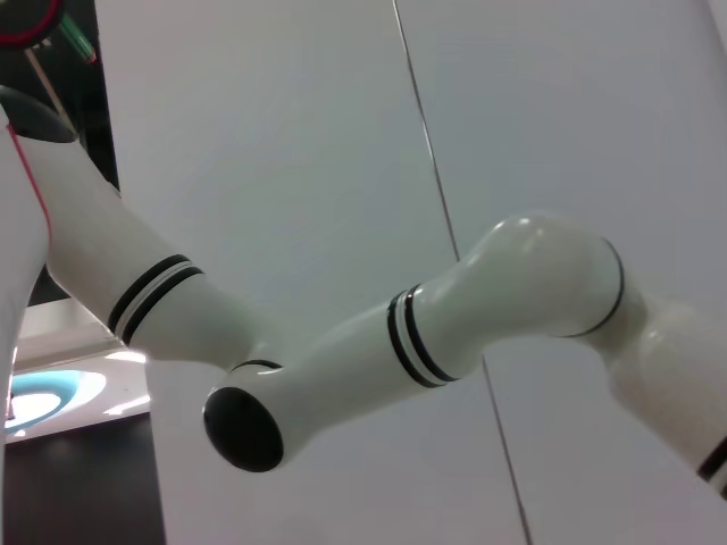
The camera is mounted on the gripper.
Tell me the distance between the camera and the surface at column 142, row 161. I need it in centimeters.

83.6 cm

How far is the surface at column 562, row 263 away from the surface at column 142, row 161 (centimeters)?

60.0 cm

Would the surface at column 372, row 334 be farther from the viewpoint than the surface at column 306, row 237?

No

